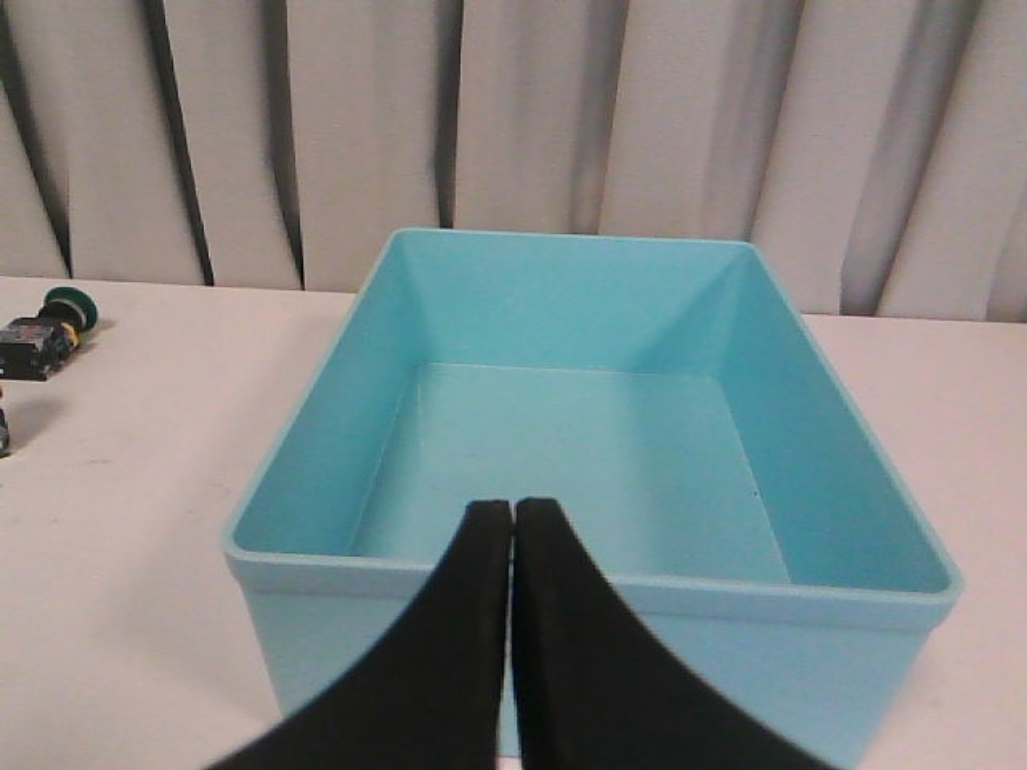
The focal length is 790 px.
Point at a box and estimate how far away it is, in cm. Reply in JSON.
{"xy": [586, 435], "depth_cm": 49.6}
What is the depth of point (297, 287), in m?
0.687
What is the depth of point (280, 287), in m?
0.686
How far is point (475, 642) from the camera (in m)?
0.076
